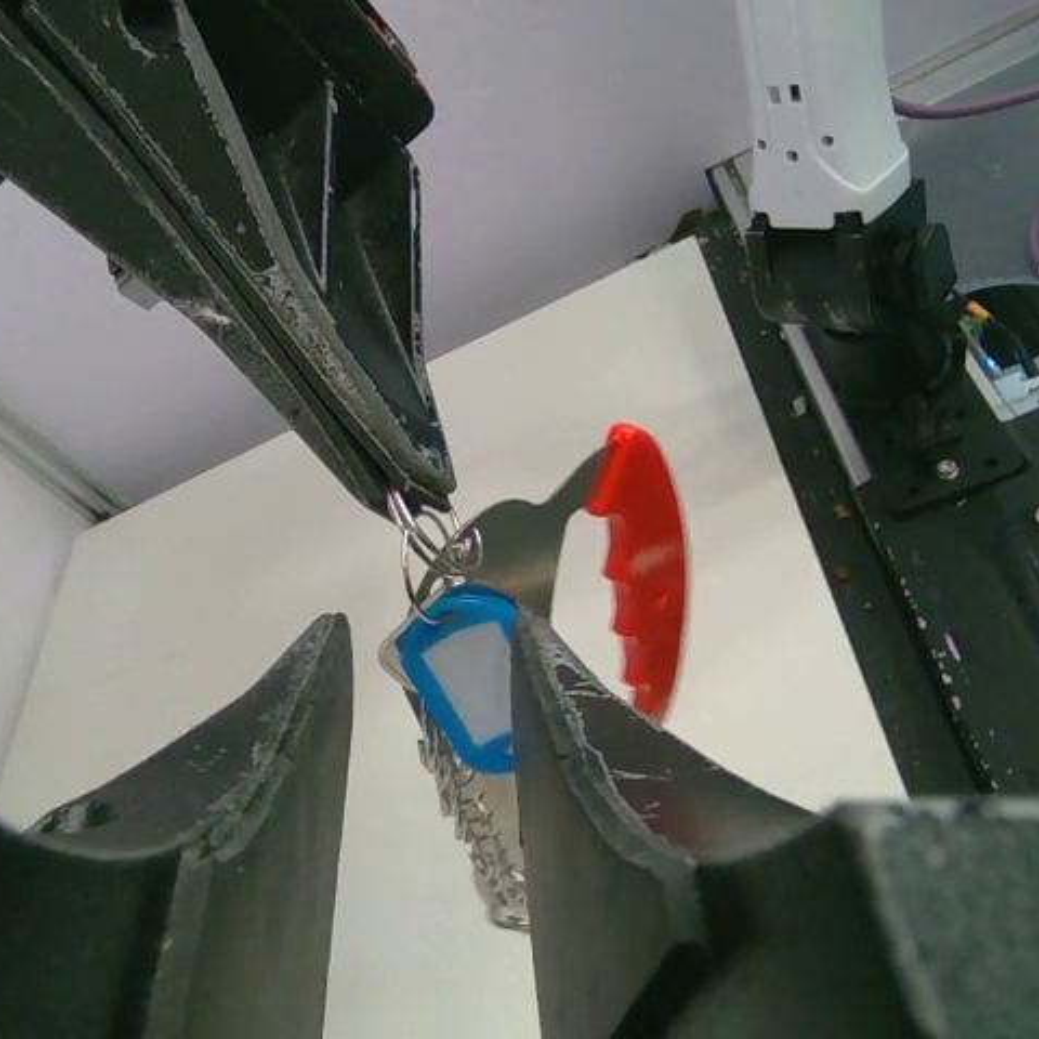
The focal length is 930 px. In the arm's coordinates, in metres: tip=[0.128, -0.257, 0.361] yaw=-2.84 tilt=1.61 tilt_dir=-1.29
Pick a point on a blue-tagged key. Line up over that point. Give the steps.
Blue-tagged key: pixel (466, 682)
Spot straight below the gripper: (430, 633)
Error right in the image ≈ 0.001 m
Error up in the image ≈ -0.003 m
Image right, in the arm's axes = (cos(yaw), sin(yaw)) = (cos(-2.84), sin(-2.84)) = (-0.955, -0.297)
Image up, in the arm's axes = (-sin(yaw), cos(yaw)) = (0.297, -0.955)
Move = error right × image right + error up × image up = 0.001 × (-0.955, -0.297) + (-0.003) × (0.297, -0.955) = (-0.002, 0.003) m
New position = tip + move = (0.128, -0.257) + (-0.002, 0.003) = (0.126, -0.254) m
Length of the move = √((-0.002)² + 0.003²) = 0.004 m
Lined up before the move (within 0.02 m)? 0.004 < 0.02, so yes
